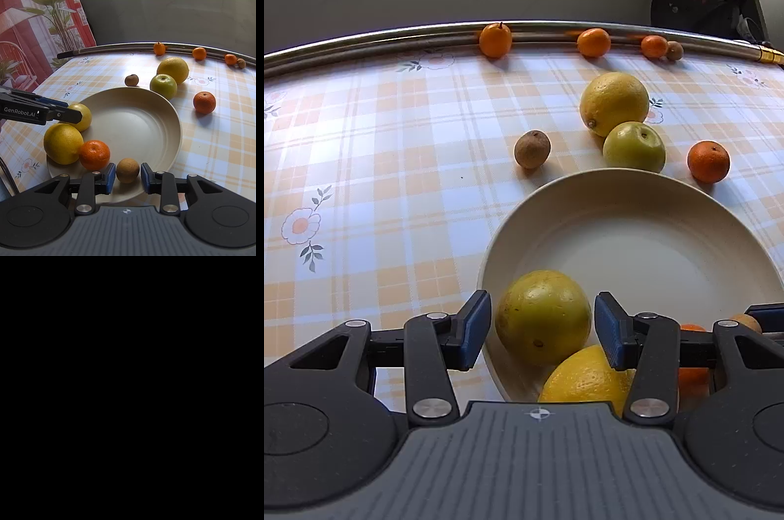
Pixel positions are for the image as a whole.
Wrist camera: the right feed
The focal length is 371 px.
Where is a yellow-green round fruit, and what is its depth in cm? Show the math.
Pixel: (542, 310)
Edge pixels: (503, 345), (583, 291)
Apparent size = √((583 − 503)² + (345 − 291)²) = 97 px
True size ≈ 4.4 cm
Depth = focal length × true size / apparent size = 371 × 4.4 / 97 = 16.8 cm
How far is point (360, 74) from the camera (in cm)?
34.9
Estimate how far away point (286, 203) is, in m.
0.237
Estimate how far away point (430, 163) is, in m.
0.281
